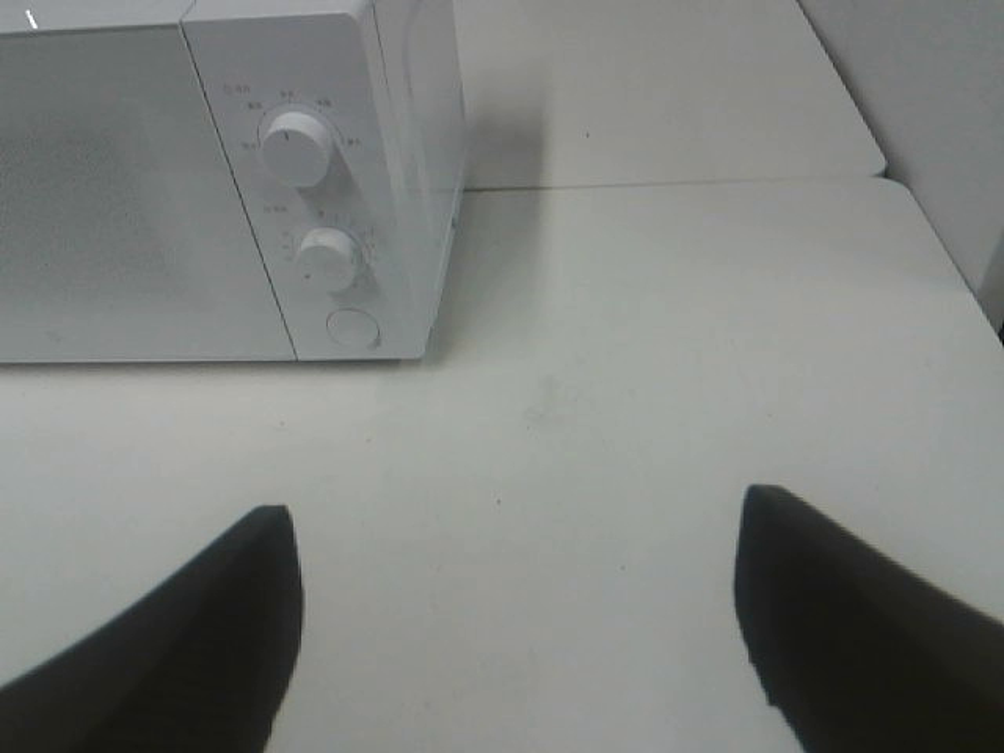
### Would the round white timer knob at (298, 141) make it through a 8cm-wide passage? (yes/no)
Yes

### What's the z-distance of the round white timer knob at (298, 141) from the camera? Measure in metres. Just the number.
0.423

